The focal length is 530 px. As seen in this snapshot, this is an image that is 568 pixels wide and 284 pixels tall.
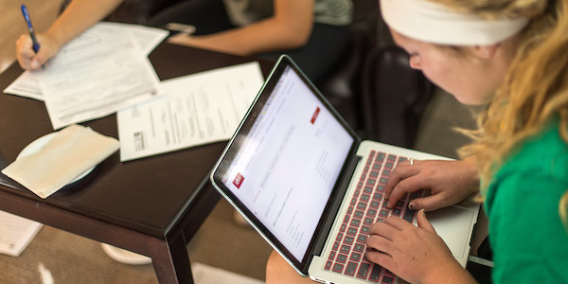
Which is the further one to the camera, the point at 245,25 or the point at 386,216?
the point at 245,25

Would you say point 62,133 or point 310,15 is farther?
point 310,15

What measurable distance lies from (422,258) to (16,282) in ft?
2.35

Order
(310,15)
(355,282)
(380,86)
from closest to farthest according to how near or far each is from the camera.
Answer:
(355,282) → (310,15) → (380,86)

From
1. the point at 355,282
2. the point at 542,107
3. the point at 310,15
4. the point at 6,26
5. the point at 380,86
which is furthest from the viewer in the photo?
the point at 380,86

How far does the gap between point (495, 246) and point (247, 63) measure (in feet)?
2.19

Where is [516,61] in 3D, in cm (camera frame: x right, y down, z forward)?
(28, -10, 64)

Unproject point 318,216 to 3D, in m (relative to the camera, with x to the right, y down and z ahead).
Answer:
(0.06, 0.13, 0.93)

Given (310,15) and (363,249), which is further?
(310,15)

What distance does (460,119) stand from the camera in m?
1.47

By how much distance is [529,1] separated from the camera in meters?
0.60

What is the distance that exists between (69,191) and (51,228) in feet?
0.37

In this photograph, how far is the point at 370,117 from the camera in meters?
1.66

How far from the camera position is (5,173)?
894mm

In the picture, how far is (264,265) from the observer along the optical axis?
1.20 m

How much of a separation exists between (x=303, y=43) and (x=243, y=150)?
2.43 feet

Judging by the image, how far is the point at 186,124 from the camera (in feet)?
3.29

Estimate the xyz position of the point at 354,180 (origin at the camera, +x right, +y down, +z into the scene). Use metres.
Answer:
(0.13, 0.07, 1.02)

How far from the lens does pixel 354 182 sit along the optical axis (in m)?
1.01

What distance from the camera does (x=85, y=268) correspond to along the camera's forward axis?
1.00 m

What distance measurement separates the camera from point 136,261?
0.98m

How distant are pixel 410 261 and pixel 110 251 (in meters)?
0.56

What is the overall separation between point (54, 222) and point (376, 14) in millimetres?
1271
